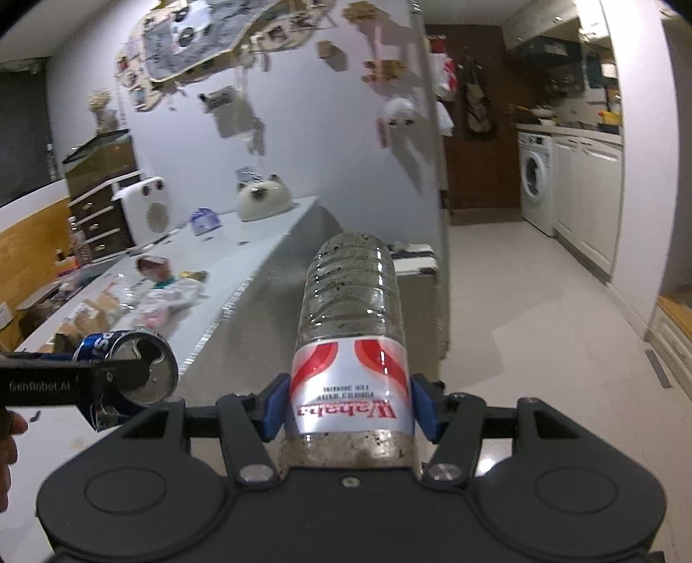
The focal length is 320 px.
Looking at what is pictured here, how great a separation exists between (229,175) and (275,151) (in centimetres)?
20.7

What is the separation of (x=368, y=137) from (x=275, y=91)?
36.4 cm

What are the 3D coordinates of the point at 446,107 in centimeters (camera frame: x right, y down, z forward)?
(87.7, -181.2, 254.4)

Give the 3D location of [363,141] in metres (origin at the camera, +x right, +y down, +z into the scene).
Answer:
(0.031, -0.524, 0.972)

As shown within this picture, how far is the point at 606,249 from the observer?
1446 mm

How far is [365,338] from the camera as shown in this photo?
0.126 meters

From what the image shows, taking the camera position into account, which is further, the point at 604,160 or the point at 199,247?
the point at 604,160

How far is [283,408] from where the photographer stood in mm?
112

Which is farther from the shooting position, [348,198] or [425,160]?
[348,198]

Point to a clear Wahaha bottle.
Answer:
[350,329]

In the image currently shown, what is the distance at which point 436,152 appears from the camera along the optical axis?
97.1 cm

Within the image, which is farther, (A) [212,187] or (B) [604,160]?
(B) [604,160]

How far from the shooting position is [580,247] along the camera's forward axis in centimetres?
177.7

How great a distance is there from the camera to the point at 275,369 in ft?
1.948

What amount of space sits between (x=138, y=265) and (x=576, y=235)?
2.386 metres

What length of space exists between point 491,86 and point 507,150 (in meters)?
0.669

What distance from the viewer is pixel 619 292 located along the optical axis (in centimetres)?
133.8

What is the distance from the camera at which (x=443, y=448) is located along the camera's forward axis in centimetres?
6.7
